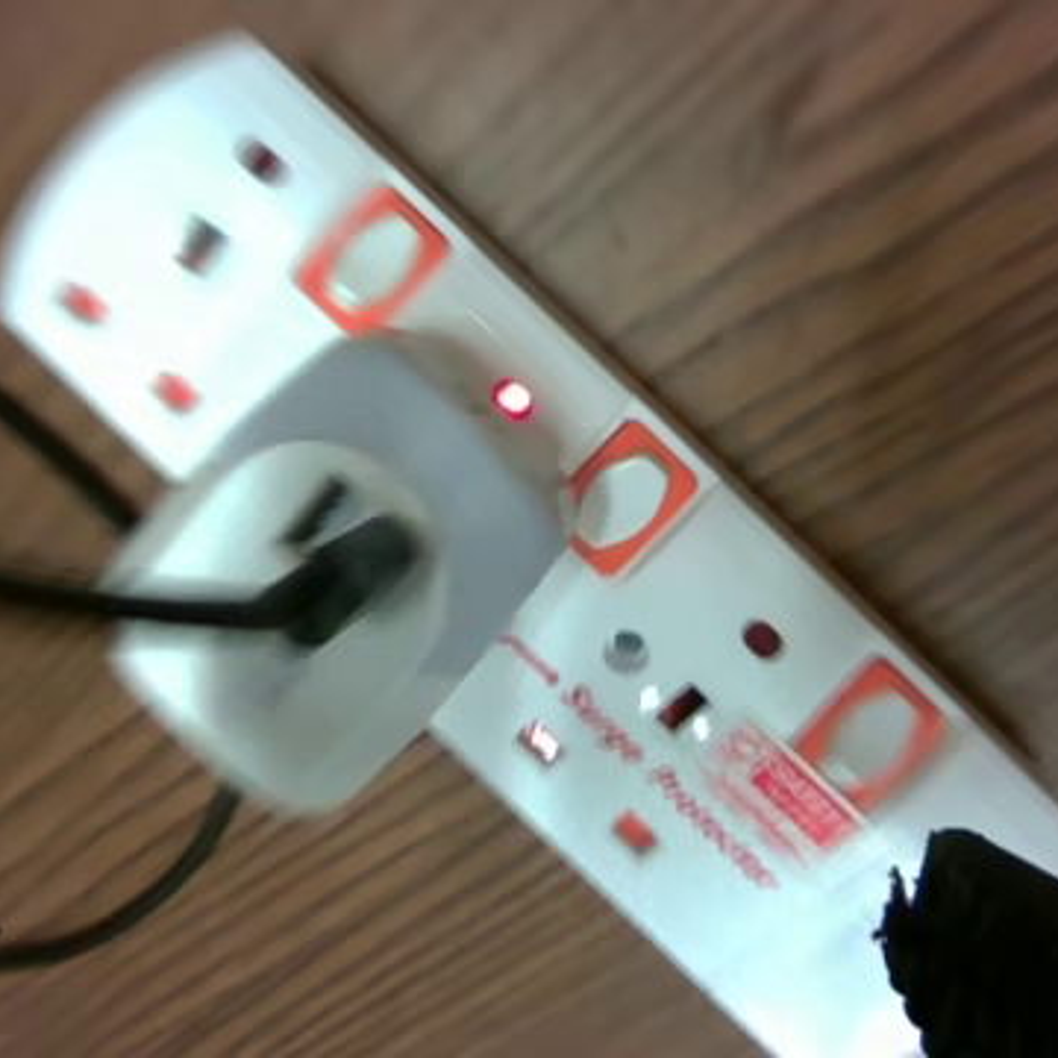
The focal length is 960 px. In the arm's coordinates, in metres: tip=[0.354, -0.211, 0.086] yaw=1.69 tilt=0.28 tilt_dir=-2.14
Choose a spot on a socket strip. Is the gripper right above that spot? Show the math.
Socket strip: pixel (695, 718)
Where the gripper would land: (545, 640)
Offset right in the picture ≈ 0.025 m
Offset up in the picture ≈ -0.011 m
Picture right, in the arm's axes = (cos(yaw), sin(yaw)) = (cos(1.69), sin(1.69)) = (-0.119, 0.993)
Picture up, in the arm's axes = (-sin(yaw), cos(yaw)) = (-0.993, -0.119)
Move = offset right * picture right + offset up * picture up = 0.025 * (-0.119, 0.993) + (-0.011) * (-0.993, -0.119) = (0.008, 0.026) m
New position = tip + move = (0.354, -0.211) + (0.008, 0.026) = (0.362, -0.185) m
Length of the move = sqrt(0.008^2 + 0.026^2) = 0.027 m
Lined up (within 0.02 m)? 0.027 >= 0.02, so no
